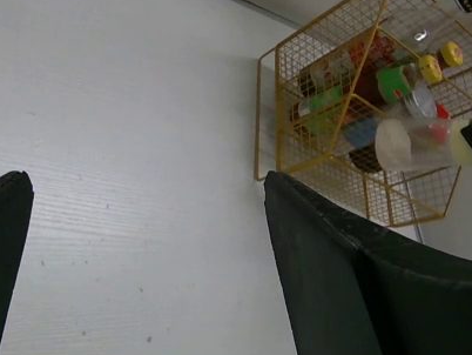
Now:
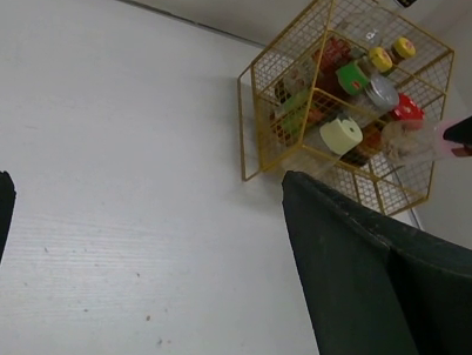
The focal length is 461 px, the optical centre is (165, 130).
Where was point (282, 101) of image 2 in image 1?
[306, 94]
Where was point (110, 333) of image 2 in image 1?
out of view
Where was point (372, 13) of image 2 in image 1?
[425, 11]
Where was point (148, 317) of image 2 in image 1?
[149, 339]
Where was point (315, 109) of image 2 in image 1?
[347, 115]
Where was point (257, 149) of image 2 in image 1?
[272, 143]
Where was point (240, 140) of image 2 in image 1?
[255, 132]
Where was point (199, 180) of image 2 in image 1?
[210, 179]
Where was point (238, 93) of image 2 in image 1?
[258, 77]
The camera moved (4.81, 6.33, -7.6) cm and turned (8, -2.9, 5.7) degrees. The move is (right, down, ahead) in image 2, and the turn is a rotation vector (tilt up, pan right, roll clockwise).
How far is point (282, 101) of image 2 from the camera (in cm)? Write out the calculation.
Match in image 1: (306, 94)
Lens distortion: small
With the camera's turn undone = (306, 94) rotated by (-8, 2.9, -5.7) degrees = (330, 143)
Parallax in x = 330 − 282 = 48 px
Pixels from centre = 330 − 165 = 165 px
Depth = (focal length × move right − pixels from centre × move ahead) ÷ parallax = (461 × 4.81 − 165 × (-7.6)) ÷ 48 = (2217.41 − (-1254)) ÷ 48 = 3471.41 ÷ 48 = 72.3 cm
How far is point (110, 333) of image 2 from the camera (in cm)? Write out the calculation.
Match in image 1: out of view, so can't triangulate
Depth ≈ 46.1 cm
